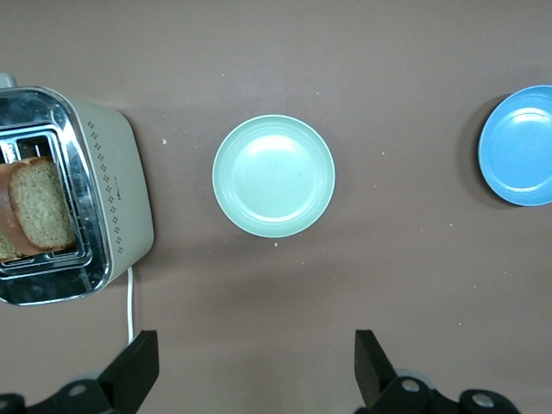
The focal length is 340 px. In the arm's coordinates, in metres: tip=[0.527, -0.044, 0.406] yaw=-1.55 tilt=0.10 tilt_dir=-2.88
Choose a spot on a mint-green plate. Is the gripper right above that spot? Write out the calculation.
Mint-green plate: pixel (272, 168)
Spot straight below the gripper: (267, 204)
Gap right in the picture ≈ 0.011 m
Gap up in the picture ≈ 0.060 m
Picture right, in the arm's axes = (cos(yaw), sin(yaw)) = (cos(-1.55), sin(-1.55)) = (0.021, -1.000)
Picture up, in the arm's axes = (-sin(yaw), cos(yaw)) = (1.000, 0.021)
Move = gap right × picture right + gap up × picture up = 0.011 × (0.021, -1.000) + 0.060 × (1.000, 0.021) = (0.060, -0.010) m
Goal = tip + move = (0.527, -0.044) + (0.060, -0.010) = (0.587, -0.054) m
Length of the move = √(0.060² + (-0.010)²) = 0.061 m
Lined up (within 0.02 m)? 0.061 ≥ 0.02, so no
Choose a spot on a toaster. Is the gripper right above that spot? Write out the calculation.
Toaster: pixel (87, 138)
Spot straight below the gripper: (267, 204)
Gap right in the picture ≈ -0.206 m
Gap up in the picture ≈ 0.108 m
Picture right, in the arm's axes = (cos(yaw), sin(yaw)) = (cos(-1.55), sin(-1.55)) = (0.021, -1.000)
Picture up, in the arm's axes = (-sin(yaw), cos(yaw)) = (1.000, 0.021)
Move = gap right × picture right + gap up × picture up = -0.206 × (0.021, -1.000) + 0.108 × (1.000, 0.021) = (0.104, 0.208) m
Goal = tip + move = (0.527, -0.044) + (0.104, 0.208) = (0.631, 0.164) m
Length of the move = √(0.104² + 0.208²) = 0.233 m
Lined up (within 0.02 m)? 0.233 ≥ 0.02, so no
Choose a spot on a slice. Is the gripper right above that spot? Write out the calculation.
Slice: pixel (35, 220)
Spot straight below the gripper: (267, 204)
Gap right in the picture ≈ -0.247 m
Gap up in the picture ≈ 0.021 m, after correcting for the viewing angle (in raw pixels, the point is below the landing spot)
Picture right, in the arm's axes = (cos(yaw), sin(yaw)) = (cos(-1.55), sin(-1.55)) = (0.021, -1.000)
Picture up, in the arm's axes = (-sin(yaw), cos(yaw)) = (1.000, 0.021)
Move = gap right × picture right + gap up × picture up = -0.247 × (0.021, -1.000) + 0.021 × (1.000, 0.021) = (0.016, 0.247) m
Goal = tip + move = (0.527, -0.044) + (0.016, 0.247) = (0.543, 0.203) m
Length of the move = √(0.016² + 0.247²) = 0.248 m
Lined up (within 0.02 m)? 0.248 ≥ 0.02, so no
